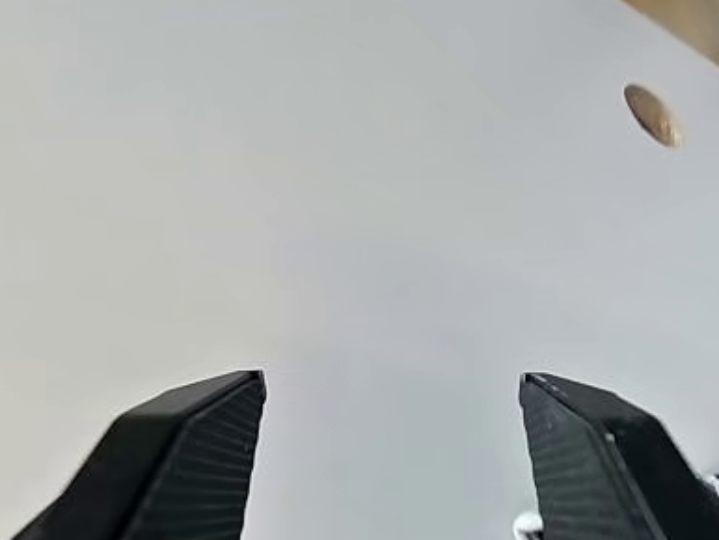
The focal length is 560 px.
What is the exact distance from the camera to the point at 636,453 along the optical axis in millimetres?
60

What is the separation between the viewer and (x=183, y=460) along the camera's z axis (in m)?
0.07

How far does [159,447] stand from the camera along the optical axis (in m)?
0.07

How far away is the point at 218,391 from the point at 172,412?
12 mm

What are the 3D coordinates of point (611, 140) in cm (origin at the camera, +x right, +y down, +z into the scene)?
(13.4, -6.8, 30.4)

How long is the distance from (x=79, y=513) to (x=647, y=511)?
0.193 ft

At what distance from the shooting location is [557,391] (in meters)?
0.08

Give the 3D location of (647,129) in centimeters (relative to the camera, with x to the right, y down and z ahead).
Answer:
(16.7, -8.1, 33.1)

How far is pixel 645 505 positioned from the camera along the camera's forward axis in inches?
2.11

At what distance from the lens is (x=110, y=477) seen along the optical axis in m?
0.06

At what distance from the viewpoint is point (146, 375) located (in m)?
0.14

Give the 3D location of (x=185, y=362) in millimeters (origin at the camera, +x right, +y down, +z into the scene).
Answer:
(-43, 23, 141)

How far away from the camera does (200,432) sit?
73 millimetres

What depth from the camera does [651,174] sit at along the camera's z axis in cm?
30.5
